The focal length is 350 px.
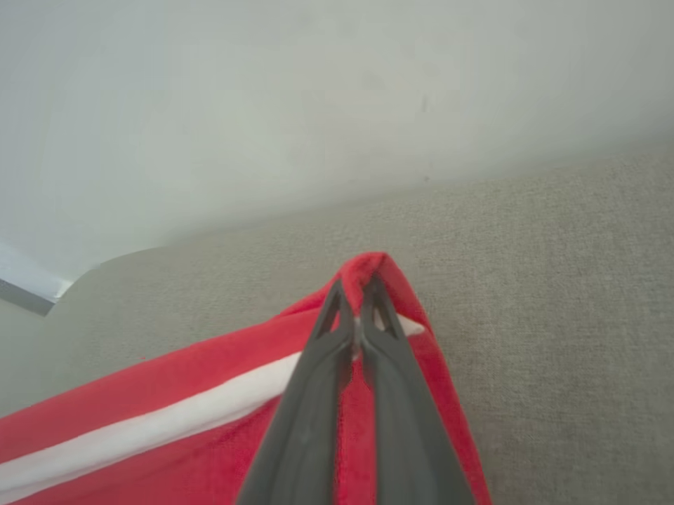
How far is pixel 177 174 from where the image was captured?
0.526 metres

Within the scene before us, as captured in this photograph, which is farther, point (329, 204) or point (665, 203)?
point (329, 204)

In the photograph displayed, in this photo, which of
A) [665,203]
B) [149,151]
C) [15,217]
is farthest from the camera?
[15,217]

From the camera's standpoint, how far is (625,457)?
0.364ft

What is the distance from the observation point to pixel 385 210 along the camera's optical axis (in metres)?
0.293

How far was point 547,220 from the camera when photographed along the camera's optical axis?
202mm

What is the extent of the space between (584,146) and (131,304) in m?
0.528

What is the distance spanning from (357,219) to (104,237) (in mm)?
606

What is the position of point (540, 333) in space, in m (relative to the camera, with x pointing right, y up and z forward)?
(0.100, -0.040, 0.158)

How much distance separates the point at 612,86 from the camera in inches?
11.51

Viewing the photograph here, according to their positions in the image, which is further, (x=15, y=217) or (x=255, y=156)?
(x=15, y=217)

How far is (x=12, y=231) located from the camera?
0.763 metres

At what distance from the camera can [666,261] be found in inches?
5.84

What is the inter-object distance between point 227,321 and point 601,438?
0.264m

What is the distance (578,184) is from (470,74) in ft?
0.555

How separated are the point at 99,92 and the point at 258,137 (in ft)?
0.648

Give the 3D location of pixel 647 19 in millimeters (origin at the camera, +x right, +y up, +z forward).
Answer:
(246, 187, 252)

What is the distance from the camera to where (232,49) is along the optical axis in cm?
36.8

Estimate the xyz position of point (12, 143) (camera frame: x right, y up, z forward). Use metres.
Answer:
(-0.487, 0.164, 0.555)

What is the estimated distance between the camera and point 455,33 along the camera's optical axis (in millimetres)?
303

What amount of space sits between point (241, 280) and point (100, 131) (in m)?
0.341

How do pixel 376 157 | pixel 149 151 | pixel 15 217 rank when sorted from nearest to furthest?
pixel 376 157
pixel 149 151
pixel 15 217
